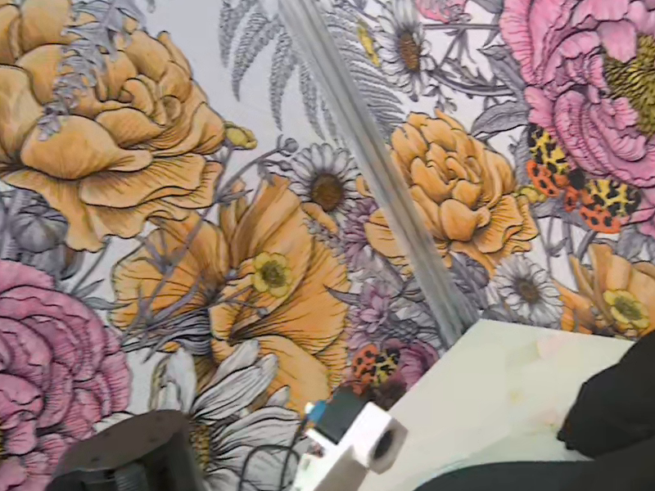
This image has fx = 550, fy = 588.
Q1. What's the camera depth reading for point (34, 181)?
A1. About 69.4 centimetres.

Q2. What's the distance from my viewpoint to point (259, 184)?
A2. About 79.2 centimetres.

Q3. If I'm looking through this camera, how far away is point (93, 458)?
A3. About 33.2 centimetres.

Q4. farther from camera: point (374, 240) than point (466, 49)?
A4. Yes.

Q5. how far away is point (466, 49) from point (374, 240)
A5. About 32.9 centimetres.

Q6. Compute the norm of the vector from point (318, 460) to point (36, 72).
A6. About 54.7 centimetres.

